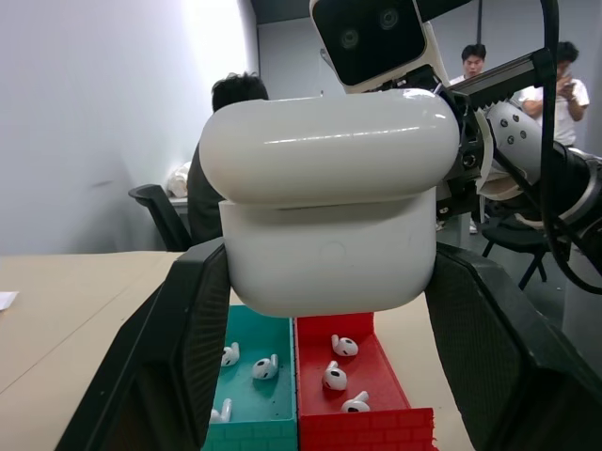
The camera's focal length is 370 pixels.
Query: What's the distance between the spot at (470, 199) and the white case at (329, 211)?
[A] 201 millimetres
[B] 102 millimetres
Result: B
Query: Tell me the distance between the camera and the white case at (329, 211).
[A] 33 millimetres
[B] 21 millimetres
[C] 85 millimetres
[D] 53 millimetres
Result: C
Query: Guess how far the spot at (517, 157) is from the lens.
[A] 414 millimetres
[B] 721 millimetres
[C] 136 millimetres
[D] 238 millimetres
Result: D
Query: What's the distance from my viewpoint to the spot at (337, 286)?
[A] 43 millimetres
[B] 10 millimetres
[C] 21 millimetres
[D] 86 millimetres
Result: D
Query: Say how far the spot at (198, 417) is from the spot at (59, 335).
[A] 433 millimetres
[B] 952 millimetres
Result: A
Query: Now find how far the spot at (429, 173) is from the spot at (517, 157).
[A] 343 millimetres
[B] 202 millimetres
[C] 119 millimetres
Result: B
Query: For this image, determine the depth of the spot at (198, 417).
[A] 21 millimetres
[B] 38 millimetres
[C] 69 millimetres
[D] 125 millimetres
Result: C
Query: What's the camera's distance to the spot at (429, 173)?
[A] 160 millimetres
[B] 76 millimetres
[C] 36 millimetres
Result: B
